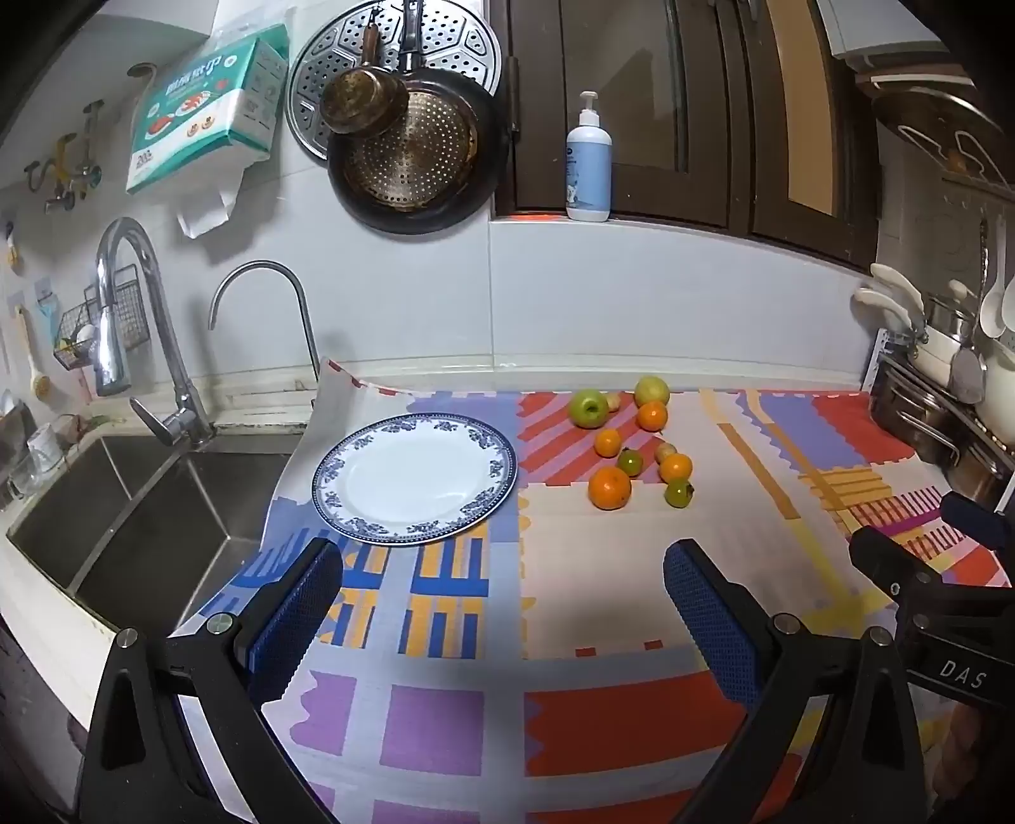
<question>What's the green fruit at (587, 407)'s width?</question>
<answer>49 mm</answer>
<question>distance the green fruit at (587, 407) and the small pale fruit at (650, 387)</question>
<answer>105 mm</answer>
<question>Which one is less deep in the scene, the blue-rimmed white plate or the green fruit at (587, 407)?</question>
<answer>the blue-rimmed white plate</answer>
